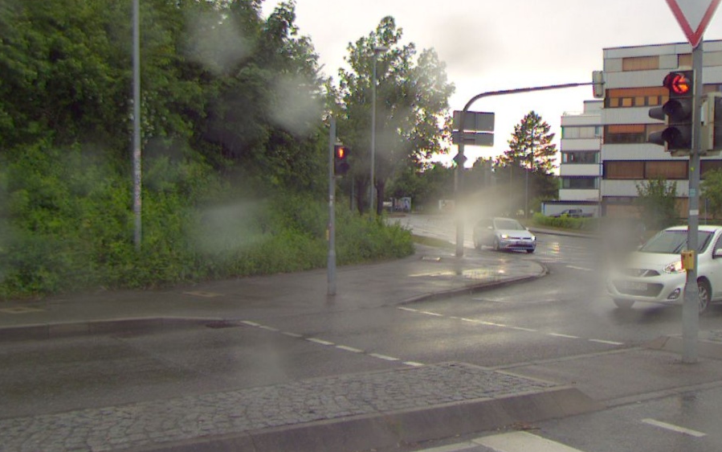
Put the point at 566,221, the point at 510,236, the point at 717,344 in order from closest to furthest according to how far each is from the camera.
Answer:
the point at 717,344, the point at 510,236, the point at 566,221

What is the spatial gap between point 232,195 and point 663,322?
13355mm

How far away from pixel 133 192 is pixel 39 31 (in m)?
4.22

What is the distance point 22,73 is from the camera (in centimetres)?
1535

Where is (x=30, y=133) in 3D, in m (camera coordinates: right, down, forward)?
(-6.85, -1.84, 16.77)

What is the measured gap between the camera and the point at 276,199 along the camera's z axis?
921 inches

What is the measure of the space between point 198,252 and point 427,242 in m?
16.2

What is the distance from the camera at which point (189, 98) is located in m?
20.8

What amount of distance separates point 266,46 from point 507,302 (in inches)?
498

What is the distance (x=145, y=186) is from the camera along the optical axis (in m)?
18.6

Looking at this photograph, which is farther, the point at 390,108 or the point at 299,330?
the point at 390,108

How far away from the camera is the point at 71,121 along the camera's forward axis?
18091 mm

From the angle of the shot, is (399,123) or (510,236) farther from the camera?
(399,123)

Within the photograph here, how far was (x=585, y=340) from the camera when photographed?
9551 millimetres

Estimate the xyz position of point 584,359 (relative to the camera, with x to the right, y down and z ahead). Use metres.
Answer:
(2.36, 1.36, 8.26)

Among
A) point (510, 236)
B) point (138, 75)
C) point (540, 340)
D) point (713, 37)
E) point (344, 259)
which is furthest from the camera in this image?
point (510, 236)

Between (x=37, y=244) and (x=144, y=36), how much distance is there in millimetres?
7268

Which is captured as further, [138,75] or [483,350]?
[138,75]

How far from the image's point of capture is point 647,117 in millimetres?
8434

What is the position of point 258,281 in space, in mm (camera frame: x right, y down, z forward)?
(-2358, 1219, 18440)

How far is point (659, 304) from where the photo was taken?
13919mm

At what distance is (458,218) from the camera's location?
29340mm

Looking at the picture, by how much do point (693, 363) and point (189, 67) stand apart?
56.0 feet
